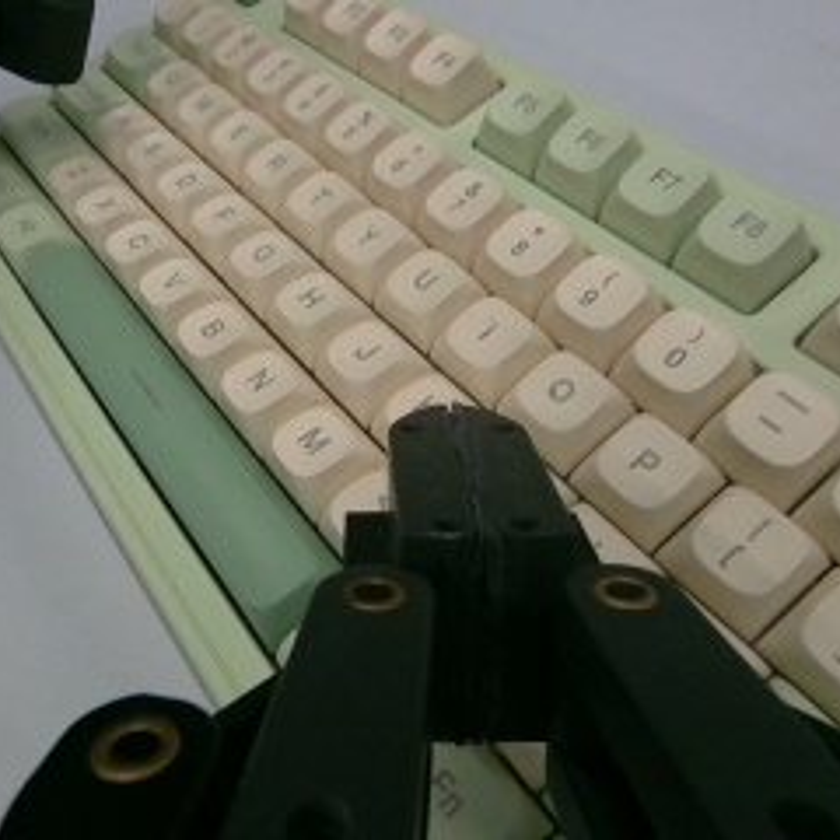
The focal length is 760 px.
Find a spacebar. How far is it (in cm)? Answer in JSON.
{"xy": [267, 554], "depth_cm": 12.8}
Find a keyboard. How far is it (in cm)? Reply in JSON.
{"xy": [316, 229], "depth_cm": 16.8}
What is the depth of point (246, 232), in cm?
17.3
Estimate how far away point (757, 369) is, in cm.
13.2
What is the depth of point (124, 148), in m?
0.202
